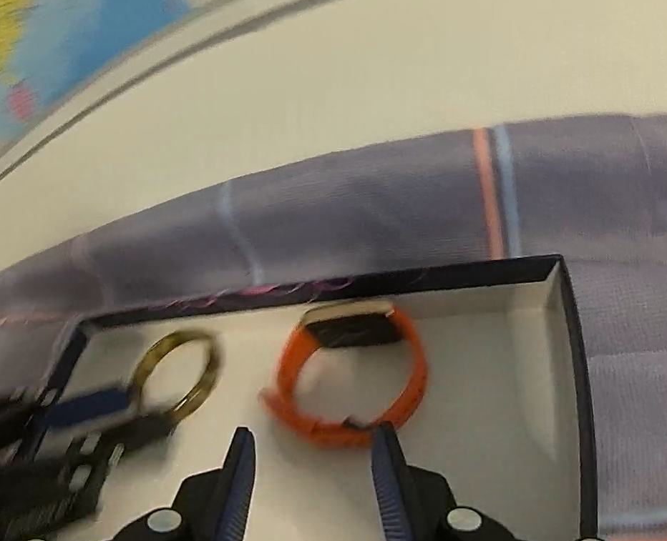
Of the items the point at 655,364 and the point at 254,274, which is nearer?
the point at 655,364

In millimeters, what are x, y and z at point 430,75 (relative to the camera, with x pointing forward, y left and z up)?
(208, -51, 103)

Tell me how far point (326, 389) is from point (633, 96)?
0.22m

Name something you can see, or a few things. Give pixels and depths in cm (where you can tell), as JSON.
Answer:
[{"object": "box", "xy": [570, 338], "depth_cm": 13.1}, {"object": "orange watch band", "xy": [352, 381]}]

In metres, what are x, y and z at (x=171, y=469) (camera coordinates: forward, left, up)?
(0.188, 0.080, -0.097)

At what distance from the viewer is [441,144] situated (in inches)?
8.64

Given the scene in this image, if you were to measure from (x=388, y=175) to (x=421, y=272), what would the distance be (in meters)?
0.07

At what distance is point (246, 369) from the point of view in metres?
0.21

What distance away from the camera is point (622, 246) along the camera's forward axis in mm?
187

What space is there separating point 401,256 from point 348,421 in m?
0.12

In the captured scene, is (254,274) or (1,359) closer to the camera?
(254,274)

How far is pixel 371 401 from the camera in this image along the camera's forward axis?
175 mm

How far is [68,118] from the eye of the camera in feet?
0.87

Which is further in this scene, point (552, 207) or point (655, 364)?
point (552, 207)

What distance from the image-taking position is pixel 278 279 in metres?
0.30

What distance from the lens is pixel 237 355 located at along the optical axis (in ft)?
0.73

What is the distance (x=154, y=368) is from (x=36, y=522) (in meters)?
0.13

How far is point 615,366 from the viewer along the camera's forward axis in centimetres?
14.4
